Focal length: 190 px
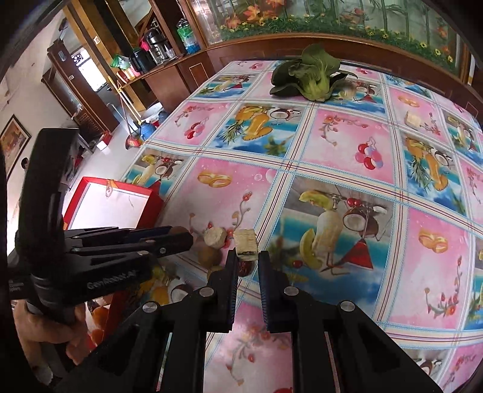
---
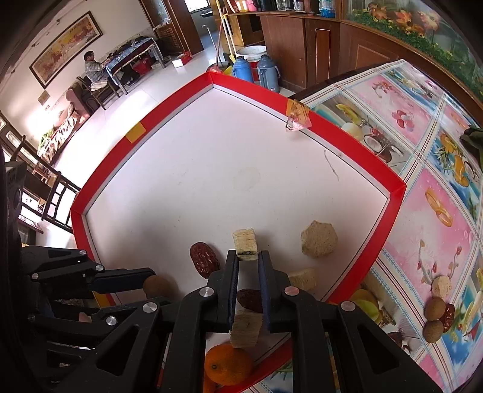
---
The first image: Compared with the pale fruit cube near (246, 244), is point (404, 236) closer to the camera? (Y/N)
N
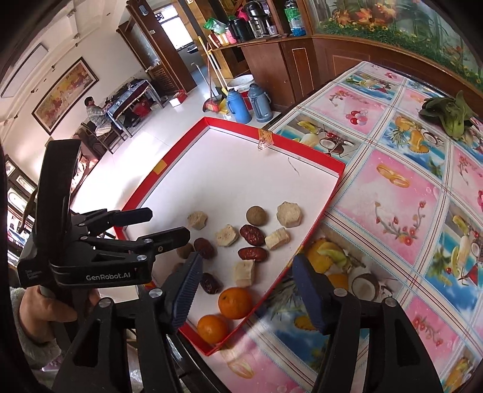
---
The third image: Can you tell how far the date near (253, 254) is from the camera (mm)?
The date near (253, 254) appears at a camera distance of 188 mm.
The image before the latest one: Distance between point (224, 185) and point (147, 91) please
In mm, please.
The distance separating point (224, 185) and point (147, 91) is roughly 2905 mm.
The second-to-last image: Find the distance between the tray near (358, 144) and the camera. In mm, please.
The z-distance from the camera to the tray near (358, 144) is 130 mm.
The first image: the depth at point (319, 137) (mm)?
The distance from the camera to point (319, 137) is 231 mm.
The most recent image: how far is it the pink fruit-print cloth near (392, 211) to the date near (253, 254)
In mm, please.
From the pink fruit-print cloth near (392, 211) to the date near (253, 254) it is 175 mm.
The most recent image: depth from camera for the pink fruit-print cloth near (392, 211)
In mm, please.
The depth at the pink fruit-print cloth near (392, 211) is 172 mm.
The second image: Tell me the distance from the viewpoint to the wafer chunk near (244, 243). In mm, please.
The wafer chunk near (244, 243) lies at roughly 117 mm from the camera.
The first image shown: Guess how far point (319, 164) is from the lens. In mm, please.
Seen from the camera, point (319, 164) lies at a depth of 210 mm.
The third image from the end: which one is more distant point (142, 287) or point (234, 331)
Out of point (142, 287) and point (234, 331), the one further from the camera is point (142, 287).
